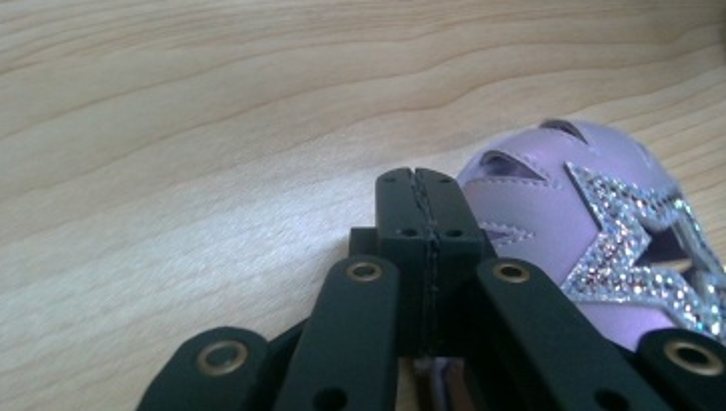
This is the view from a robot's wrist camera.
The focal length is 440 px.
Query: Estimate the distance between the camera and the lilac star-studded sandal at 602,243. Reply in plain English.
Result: Approximately 0.085 metres.
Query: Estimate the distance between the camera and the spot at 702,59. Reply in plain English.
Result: Approximately 0.194 metres.
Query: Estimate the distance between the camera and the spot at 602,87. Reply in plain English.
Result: Approximately 0.168 metres.
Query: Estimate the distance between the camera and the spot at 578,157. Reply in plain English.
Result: Approximately 0.092 metres.
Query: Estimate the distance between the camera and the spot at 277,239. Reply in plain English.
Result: Approximately 0.114 metres.
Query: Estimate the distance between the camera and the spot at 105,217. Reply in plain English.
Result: Approximately 0.106 metres.
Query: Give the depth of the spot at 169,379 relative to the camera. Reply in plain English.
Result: Close to 0.056 metres.
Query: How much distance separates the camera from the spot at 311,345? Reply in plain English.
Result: Roughly 0.059 metres from the viewpoint.
